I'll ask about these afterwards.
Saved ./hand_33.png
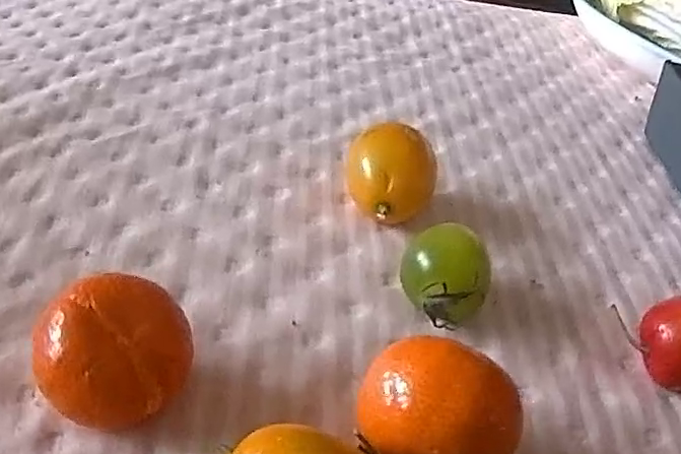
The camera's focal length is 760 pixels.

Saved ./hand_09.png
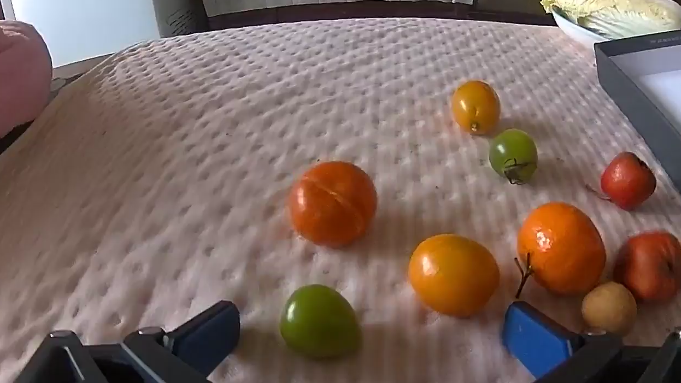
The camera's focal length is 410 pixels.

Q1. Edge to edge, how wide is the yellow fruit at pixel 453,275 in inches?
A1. 1.4 inches.

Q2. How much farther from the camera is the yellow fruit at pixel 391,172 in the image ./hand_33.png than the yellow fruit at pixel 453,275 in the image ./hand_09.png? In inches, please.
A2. 4.2 inches.

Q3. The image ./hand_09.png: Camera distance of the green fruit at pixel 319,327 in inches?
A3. 5.3 inches.

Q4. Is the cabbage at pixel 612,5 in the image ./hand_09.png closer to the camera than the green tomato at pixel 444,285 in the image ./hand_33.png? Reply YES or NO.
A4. NO.

